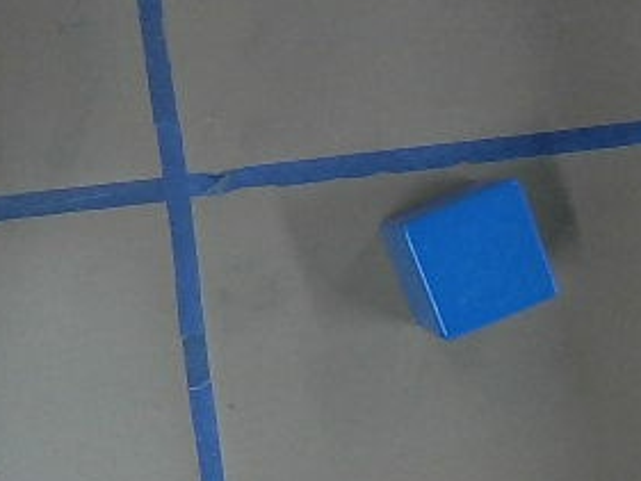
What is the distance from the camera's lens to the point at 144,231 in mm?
443

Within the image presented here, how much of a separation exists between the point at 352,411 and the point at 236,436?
0.170 feet

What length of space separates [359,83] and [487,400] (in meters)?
0.15

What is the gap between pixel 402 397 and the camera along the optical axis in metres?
0.46

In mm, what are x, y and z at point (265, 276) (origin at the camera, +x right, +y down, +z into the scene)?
(-23, 16, 450)

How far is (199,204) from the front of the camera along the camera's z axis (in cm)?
44.6

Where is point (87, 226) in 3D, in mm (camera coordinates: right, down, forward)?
(-96, -6, 440)

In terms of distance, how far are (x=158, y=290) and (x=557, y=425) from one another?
18.6cm

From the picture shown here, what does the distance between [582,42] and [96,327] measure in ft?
0.78

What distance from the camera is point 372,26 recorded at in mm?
453

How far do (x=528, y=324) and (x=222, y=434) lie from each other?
142 millimetres

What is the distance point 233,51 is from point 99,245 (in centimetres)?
9.7

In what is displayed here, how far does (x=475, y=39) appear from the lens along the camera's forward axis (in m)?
0.46

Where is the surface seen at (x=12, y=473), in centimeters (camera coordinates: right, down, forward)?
(-13.0, 9.8, 43.9)

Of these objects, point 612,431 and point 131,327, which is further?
point 612,431

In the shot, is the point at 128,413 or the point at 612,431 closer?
the point at 128,413

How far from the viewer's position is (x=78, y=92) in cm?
43.8

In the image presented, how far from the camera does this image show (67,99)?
1.435 feet

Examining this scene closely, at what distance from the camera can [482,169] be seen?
1.512 feet

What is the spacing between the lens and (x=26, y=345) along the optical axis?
43.8 centimetres
